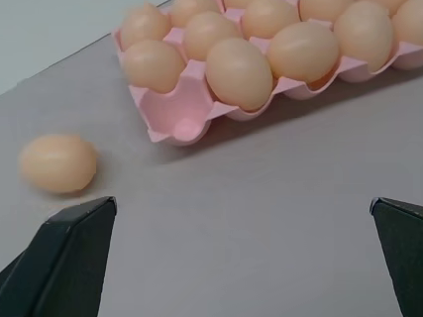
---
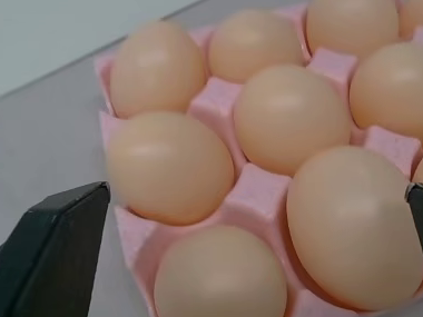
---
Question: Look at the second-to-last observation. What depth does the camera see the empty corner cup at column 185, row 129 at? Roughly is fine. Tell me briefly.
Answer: Close to 26 cm.

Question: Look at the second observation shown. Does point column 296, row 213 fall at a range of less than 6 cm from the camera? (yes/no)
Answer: No

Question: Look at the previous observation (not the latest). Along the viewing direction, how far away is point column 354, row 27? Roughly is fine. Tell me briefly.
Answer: Roughly 26 cm.

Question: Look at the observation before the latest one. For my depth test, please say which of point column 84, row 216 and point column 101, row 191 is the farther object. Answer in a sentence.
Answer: The farther one is point column 101, row 191.

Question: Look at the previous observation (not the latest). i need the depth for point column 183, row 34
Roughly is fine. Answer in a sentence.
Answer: I'd say 28 cm.

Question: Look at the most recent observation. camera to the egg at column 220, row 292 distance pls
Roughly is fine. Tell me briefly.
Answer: Close to 12 cm.

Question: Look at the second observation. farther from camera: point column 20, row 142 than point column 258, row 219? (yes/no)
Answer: Yes

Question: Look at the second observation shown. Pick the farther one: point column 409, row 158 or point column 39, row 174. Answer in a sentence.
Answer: Point column 39, row 174, it's more distant.

